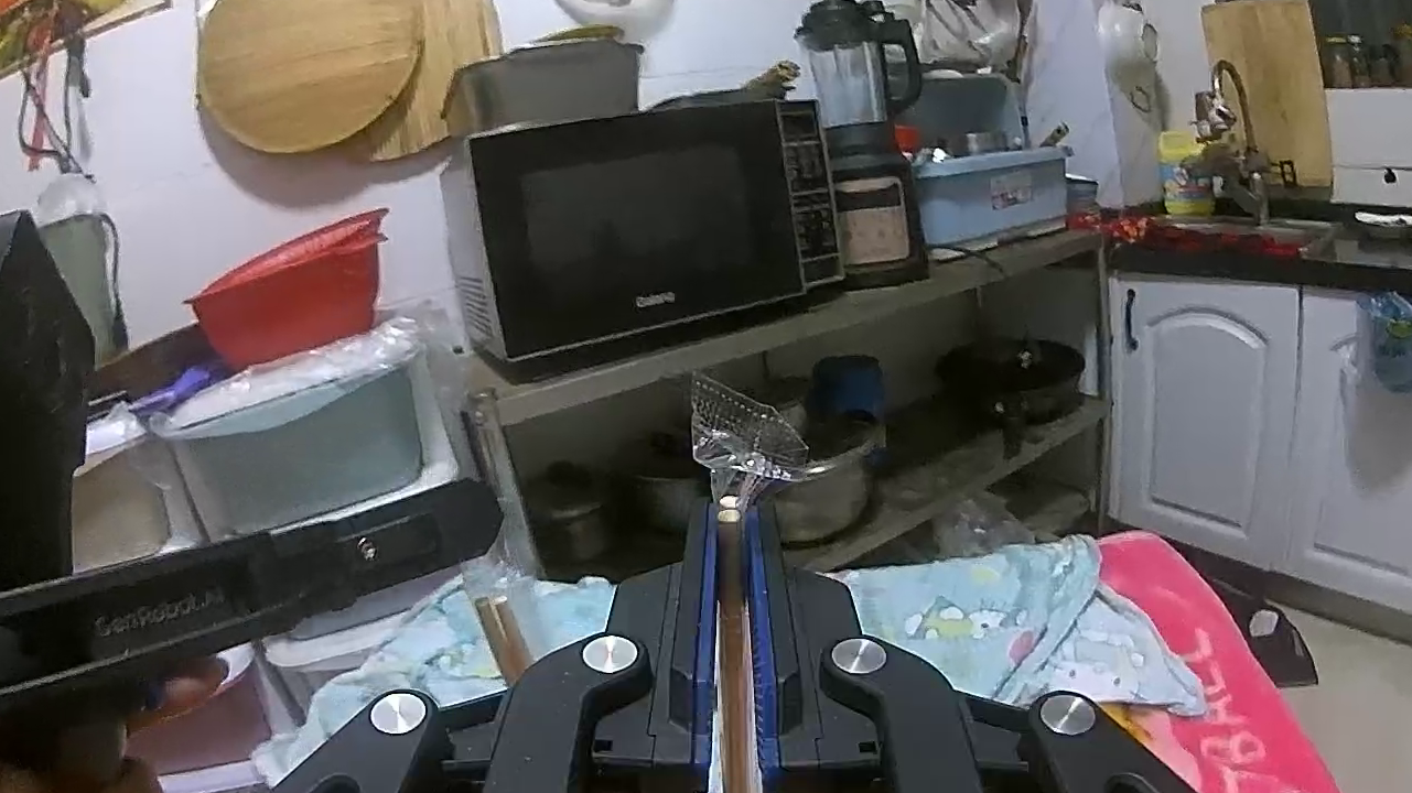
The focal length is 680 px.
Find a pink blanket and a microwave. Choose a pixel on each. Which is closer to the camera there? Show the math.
Pink blanket: pixel (1241, 757), depth ≈ 29.0 cm
Microwave: pixel (592, 235), depth ≈ 74.5 cm
Compare the depths: 29.0 < 74.5
Closer to the camera: pink blanket
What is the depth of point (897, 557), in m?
1.058
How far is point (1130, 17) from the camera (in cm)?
128.5
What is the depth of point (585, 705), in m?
0.069
